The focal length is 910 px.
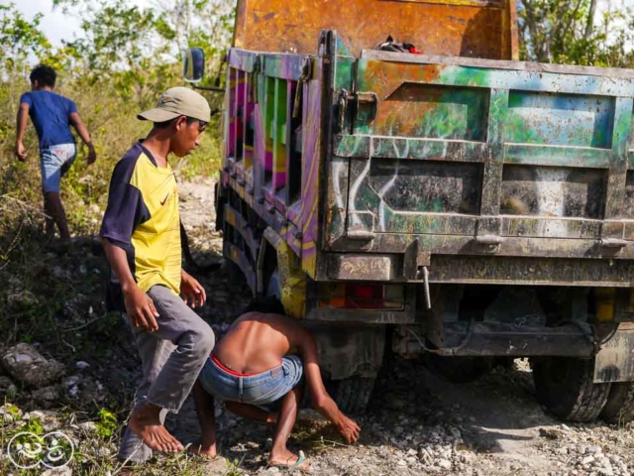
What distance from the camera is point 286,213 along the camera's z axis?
4.59 metres

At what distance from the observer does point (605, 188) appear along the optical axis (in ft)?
13.3

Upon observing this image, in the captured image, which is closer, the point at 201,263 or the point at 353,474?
the point at 353,474

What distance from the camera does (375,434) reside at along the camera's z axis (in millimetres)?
4676

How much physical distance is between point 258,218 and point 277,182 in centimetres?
101

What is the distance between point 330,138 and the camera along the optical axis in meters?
3.82

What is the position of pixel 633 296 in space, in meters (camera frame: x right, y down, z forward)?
(1.51, 0.28, 4.34)

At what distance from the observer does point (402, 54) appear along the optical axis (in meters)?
3.85

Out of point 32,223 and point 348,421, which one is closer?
point 348,421

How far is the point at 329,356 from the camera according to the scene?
4.50 metres

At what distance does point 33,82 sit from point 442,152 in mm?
4565

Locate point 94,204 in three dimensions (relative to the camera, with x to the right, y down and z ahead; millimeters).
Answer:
(-2157, -322, 8820)

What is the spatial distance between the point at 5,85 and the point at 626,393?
6.63 m

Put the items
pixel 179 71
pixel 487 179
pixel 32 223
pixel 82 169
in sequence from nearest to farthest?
pixel 487 179 → pixel 32 223 → pixel 82 169 → pixel 179 71

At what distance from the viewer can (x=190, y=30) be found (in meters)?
13.3

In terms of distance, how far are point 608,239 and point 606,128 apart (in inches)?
19.4

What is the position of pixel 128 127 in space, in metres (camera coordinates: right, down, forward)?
(-2.09, -1.22, 10.08)

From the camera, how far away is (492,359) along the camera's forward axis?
210 inches

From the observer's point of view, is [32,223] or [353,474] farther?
[32,223]

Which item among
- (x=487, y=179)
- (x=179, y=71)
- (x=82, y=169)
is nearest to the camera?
(x=487, y=179)

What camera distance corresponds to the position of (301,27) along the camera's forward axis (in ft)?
24.0

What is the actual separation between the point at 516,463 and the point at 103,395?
215cm

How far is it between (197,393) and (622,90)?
7.81 ft
